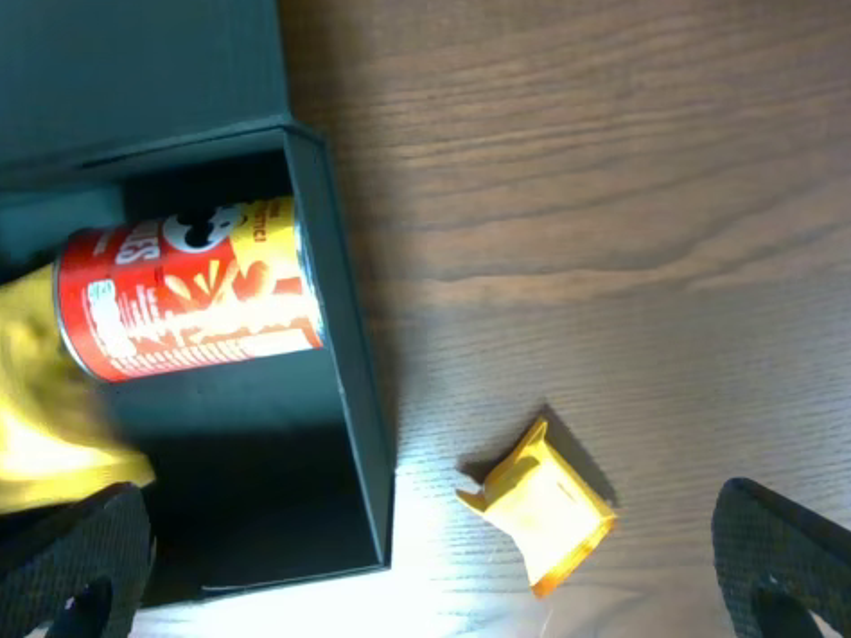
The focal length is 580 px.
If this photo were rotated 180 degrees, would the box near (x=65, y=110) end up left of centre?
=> No
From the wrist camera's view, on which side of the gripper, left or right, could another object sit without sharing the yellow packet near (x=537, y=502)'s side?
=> Left
